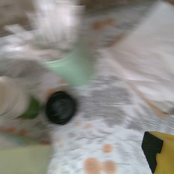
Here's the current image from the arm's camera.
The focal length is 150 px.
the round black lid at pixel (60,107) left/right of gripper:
left
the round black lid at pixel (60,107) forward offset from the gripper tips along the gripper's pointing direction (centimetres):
26.7
